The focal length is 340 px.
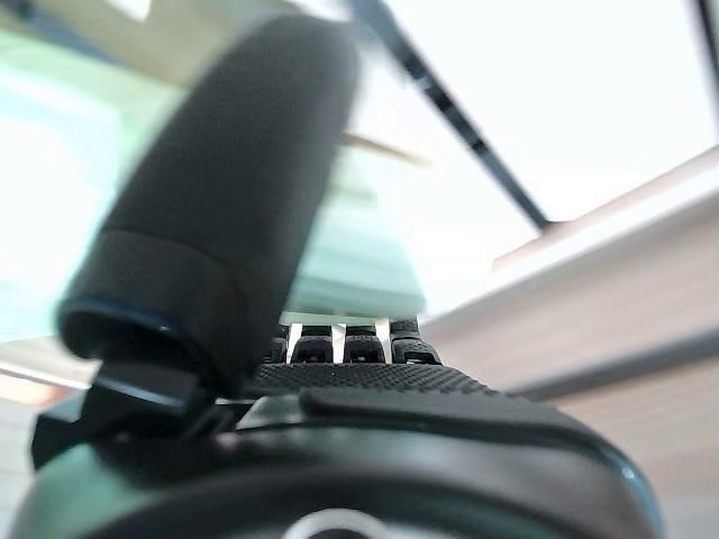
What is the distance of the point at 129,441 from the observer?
0.150ft

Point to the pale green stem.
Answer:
(372,270)

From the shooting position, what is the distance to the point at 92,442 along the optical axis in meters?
0.046

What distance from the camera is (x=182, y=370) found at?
0.047 meters
